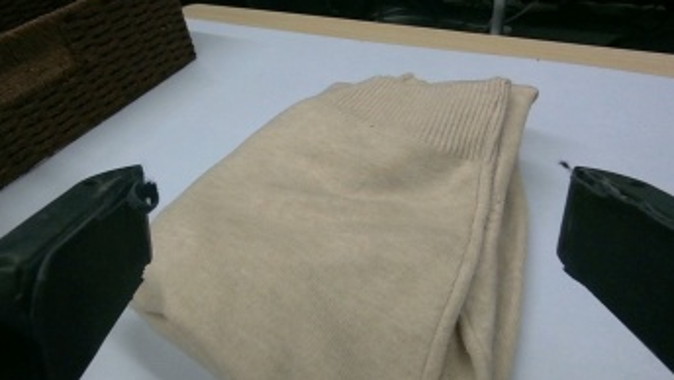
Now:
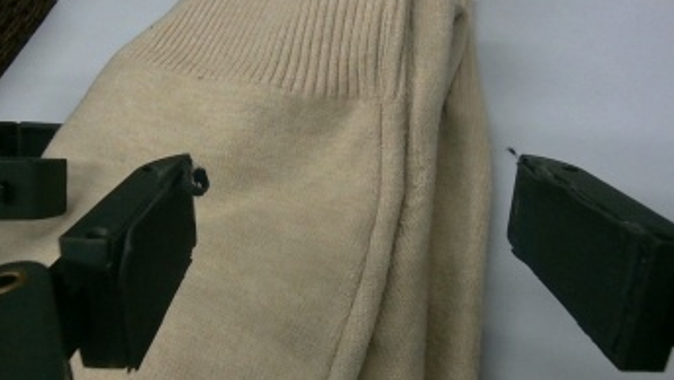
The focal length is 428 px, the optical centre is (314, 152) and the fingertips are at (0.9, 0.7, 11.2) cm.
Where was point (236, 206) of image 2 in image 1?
[386, 197]
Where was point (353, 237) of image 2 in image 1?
[461, 224]
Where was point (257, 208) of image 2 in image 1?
[399, 201]
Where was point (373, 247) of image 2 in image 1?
[474, 230]
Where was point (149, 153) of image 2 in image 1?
[338, 156]
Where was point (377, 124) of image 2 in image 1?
[477, 173]
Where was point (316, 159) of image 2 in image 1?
[436, 185]
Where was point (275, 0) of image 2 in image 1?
[420, 99]
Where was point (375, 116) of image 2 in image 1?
[476, 169]
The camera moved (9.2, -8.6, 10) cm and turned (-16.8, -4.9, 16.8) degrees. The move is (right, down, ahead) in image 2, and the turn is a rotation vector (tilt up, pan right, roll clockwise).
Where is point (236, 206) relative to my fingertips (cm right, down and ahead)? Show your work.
Same point in image 1: (386, 197)
Lens distortion: small
Without the rotation = (386, 197) rotated by (16.8, 4.9, -16.8) degrees = (417, 42)
Disparity in x = 417 - 236 = 181 px
Pixels from centre = 417 - 314 = 103 px
Depth = (focal length × move right - pixels from centre × move ahead) / disparity = (428 × 9.2 - 103 × 10) / 181 = (3937.6 - 1030) / 181 = 2907.6 / 181 = 16.1 cm
Right of the camera = (x - centre x) × depth / focal length = (236 - 314) × 16.1 / 428 = -2.9 cm
Down from the camera = (y - centre y) × depth / focal length = (206 - 152) × 16.1 / 428 = 2.0 cm
From the fingertips = (right, down, depth) - fingertips = (-2.9, 2.0, 16.1) - (0.9, 0.7, 11.2) = (-3.8, 1.3, 4.9) cm
Between the fingers? no
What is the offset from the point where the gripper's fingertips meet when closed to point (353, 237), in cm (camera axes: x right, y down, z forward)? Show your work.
Same point in image 1: (461, 224)
Lens distortion: small
Without the rotation = (461, 224) rotated by (16.8, 4.9, -16.8) degrees = (501, 46)
Disparity in y = 46 - 237 = -191 px
Pixels from centre = 46 - 152 = -106 px
Depth = (focal length × move down - pixels from centre × move ahead) / disparity = (428 × (-8.6) - (-106) × 10) / (-191) = (-3680.8 - (-1060)) / (-191) = -2620.8 / (-191) = 13.7 cm
Right of the camera = (x - centre x) × depth / focal length = (353 - 314) × 13.7 / 428 = 1.2 cm
Down from the camera = (y - centre y) × depth / focal length = (237 - 152) × 13.7 / 428 = 2.7 cm
From the fingertips = (right, down, depth) - fingertips = (1.2, 2.7, 13.7) - (0.9, 0.7, 11.2) = (0.3, 2.0, 2.5) cm
Between the fingers? no
